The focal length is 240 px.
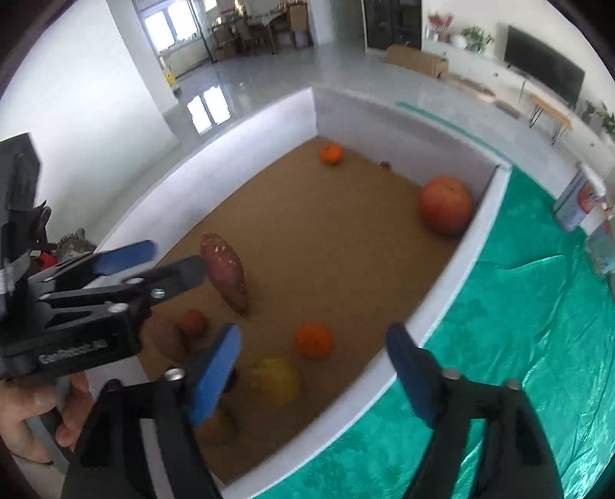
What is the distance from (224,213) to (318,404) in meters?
0.24

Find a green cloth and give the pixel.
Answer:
(519,346)

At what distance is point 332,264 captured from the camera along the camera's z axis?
235 mm

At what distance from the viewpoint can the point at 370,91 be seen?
18.28 inches

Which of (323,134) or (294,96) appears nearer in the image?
(294,96)

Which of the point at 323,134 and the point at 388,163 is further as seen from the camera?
the point at 323,134

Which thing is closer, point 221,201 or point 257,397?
point 257,397

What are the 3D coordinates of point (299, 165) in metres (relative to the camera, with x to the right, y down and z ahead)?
(-0.016, -0.134, 0.303)

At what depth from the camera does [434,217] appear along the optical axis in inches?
8.26

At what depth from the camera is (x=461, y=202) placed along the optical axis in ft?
0.63

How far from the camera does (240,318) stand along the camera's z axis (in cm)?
22.2

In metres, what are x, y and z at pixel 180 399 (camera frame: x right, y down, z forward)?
(-0.044, 0.045, 0.061)

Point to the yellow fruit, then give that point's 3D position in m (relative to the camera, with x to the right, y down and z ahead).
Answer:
[277,380], at (-0.027, 0.093, 0.173)

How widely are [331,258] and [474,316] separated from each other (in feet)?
0.53

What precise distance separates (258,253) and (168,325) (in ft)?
0.40

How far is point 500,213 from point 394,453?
1.024 ft

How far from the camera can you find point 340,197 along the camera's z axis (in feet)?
0.89

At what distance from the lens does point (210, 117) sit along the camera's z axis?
1.700 ft

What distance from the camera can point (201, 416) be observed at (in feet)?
0.21
